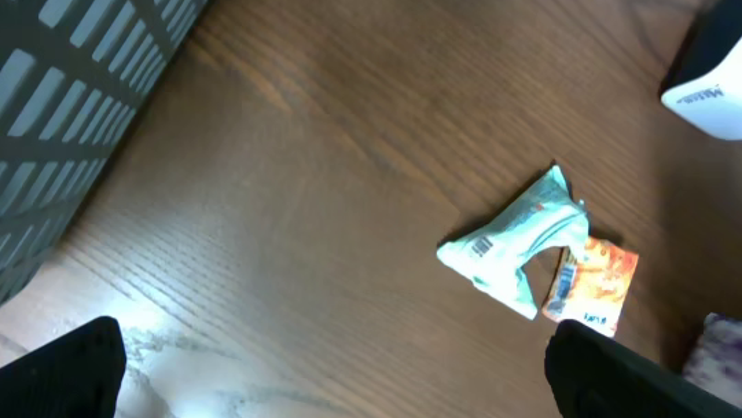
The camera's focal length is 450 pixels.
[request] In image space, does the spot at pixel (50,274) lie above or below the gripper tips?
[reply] above
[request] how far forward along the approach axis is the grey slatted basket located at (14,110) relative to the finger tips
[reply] 7.3 cm
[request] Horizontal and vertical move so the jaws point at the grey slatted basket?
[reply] left: 10.6 cm, then up: 3.0 cm
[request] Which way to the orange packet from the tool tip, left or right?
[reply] right
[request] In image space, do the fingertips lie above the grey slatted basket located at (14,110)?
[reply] no
